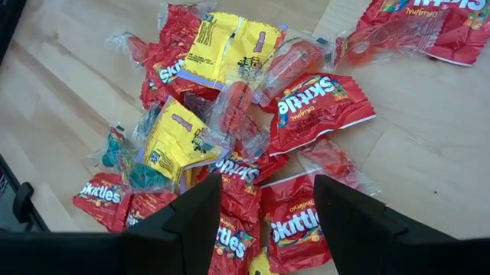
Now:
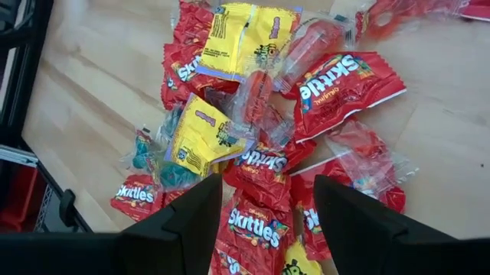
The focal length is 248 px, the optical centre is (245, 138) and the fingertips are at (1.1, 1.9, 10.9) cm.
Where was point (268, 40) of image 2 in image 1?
[252, 53]
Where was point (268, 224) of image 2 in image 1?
[235, 235]
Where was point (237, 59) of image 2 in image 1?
[220, 68]
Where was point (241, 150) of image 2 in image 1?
[215, 158]
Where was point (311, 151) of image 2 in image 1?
[284, 165]
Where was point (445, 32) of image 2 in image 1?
[414, 67]
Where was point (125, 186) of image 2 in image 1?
[91, 183]
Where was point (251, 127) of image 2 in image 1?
[227, 136]
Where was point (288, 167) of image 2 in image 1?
[260, 179]
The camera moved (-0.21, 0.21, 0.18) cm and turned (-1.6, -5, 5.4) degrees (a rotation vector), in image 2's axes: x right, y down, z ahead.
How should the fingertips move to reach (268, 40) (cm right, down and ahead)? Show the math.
Match in image 1: (252, 53)
Lens distortion: small
Without the rotation = (252, 53) rotated by (1.6, 5, -5.4) degrees = (265, 43)
Shift in x = 265 - 268 = -3 px, too small to triangulate
Depth ≈ 22.2 cm
Right of the camera = (x - centre x) · depth / focal length = (268 - 245) · 22.2 / 248 = 2.1 cm
Down from the camera = (y - centre y) · depth / focal length = (40 - 138) · 22.2 / 248 = -8.8 cm
Offset = (right, down, depth) - fingertips = (2.1, -8.8, 22.2) - (1.1, 1.9, 10.9) = (1.0, -10.7, 11.3) cm
Is that point where the fingertips would close? no
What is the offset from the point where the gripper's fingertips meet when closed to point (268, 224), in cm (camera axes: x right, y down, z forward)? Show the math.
Match in image 1: (235, 235)
Lens distortion: small
Without the rotation = (235, 235) rotated by (1.6, 5, -5.4) degrees = (265, 227)
Shift in x = 265 - 268 = -3 px, too small to triangulate
Depth ≈ 20.6 cm
Right of the camera = (x - centre x) · depth / focal length = (268 - 245) · 20.6 / 248 = 1.9 cm
Down from the camera = (y - centre y) · depth / focal length = (224 - 138) · 20.6 / 248 = 7.1 cm
Offset = (right, down, depth) - fingertips = (1.9, 7.1, 20.6) - (1.1, 1.9, 10.9) = (0.8, 5.2, 9.7) cm
Is that point where the fingertips would close? no
